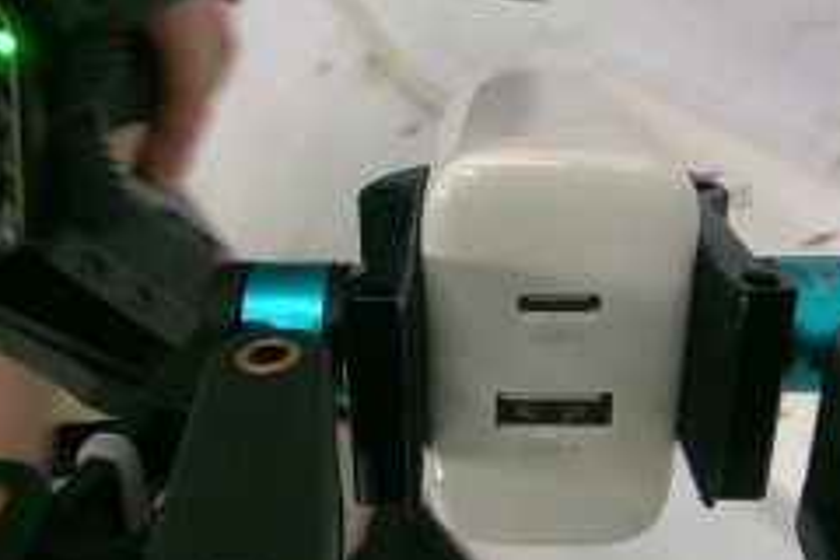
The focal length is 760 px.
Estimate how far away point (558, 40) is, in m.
0.343
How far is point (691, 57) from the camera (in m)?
0.295
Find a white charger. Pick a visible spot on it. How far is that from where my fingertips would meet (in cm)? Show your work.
Where the fingertips would meet: at (517, 232), depth ≈ 11.2 cm
White charger: at (558, 337), depth ≈ 8.7 cm
Forward = object depth − fingertip depth = 8.7 − 11.2 = -2.5 cm
Right of the fingertips ≈ 0.3 cm
Down from the fingertips ≈ 1.1 cm
Straight-line distance = √(forward² + right² + down²) = √((-2.5)² + 0.3² + 1.1²) = 2.7 cm
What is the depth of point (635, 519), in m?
0.094
